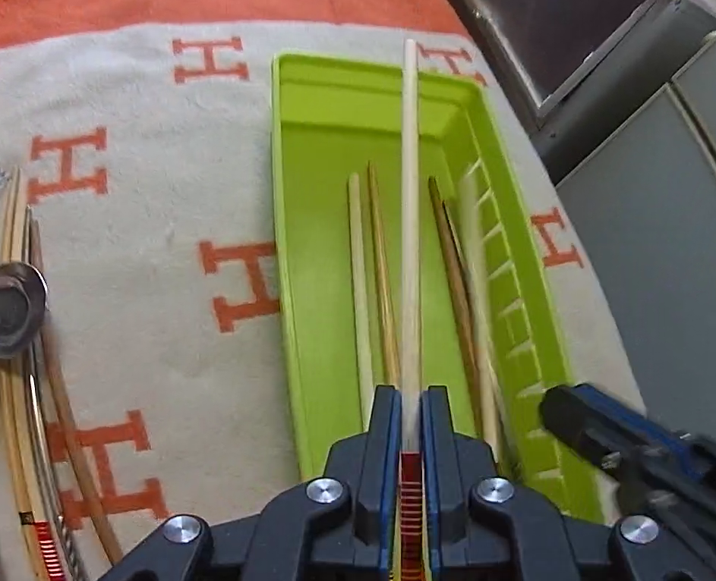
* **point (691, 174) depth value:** 47 cm.
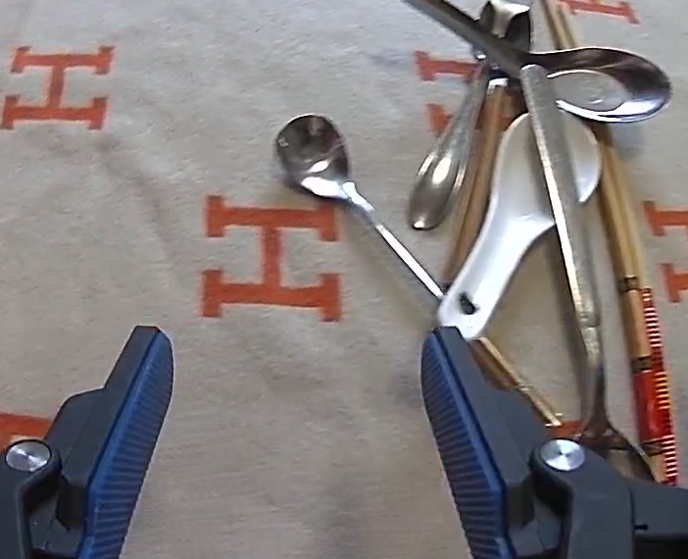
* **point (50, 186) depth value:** 20 cm.
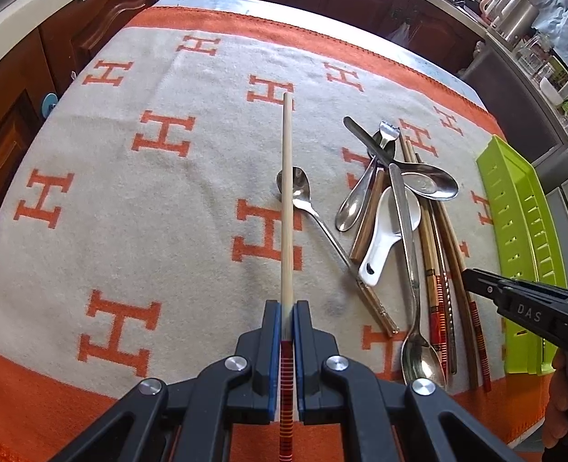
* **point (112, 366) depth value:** 12 cm.
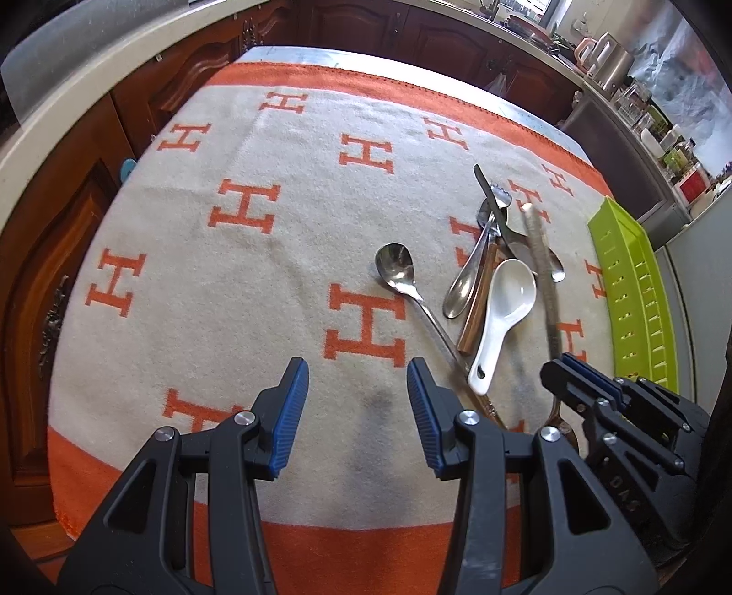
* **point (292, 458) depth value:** 12 cm.
